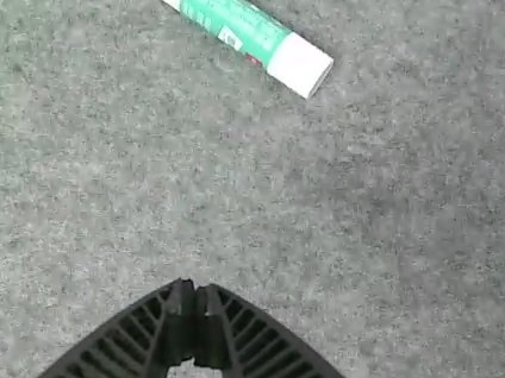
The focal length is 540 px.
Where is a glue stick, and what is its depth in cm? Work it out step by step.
Pixel: (244, 25)
Edges: (229, 45), (255, 7)
Size in the image = √((255 − 229)² + (45 − 7)²) = 46 px
Real size ≈ 1.9 cm
Depth = focal length × real size ÷ size in the image = 540 × 1.9 ÷ 46 = 22.3 cm
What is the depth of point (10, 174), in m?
0.247
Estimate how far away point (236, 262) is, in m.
0.232
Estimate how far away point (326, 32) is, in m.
0.244
